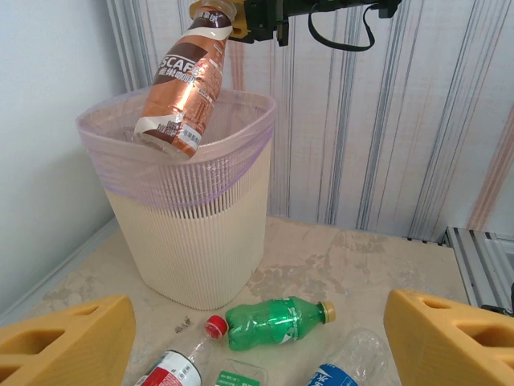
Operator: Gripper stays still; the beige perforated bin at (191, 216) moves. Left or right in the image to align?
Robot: right
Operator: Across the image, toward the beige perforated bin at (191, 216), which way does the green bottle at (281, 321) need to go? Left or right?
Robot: left
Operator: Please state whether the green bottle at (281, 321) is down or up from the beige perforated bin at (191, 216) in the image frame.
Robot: down
